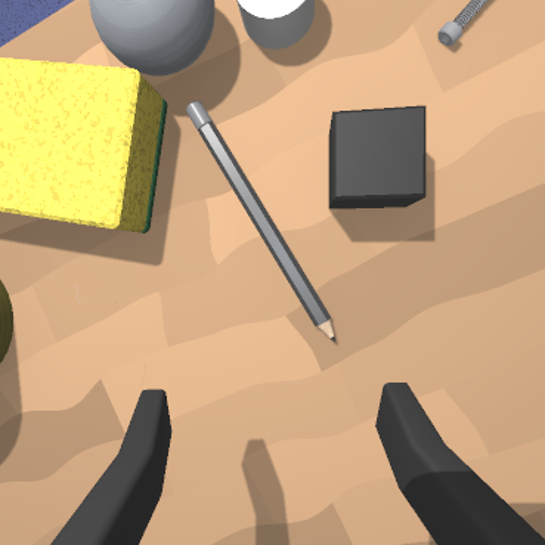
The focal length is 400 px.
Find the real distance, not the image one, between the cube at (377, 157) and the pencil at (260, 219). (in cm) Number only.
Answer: 6.2
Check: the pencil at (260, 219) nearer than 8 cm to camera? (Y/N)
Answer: N
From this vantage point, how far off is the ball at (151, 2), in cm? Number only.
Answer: 15.6
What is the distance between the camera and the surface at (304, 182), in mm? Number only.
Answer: 206
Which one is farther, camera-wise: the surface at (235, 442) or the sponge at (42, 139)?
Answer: surface at (235, 442)
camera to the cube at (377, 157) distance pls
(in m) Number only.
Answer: 0.167
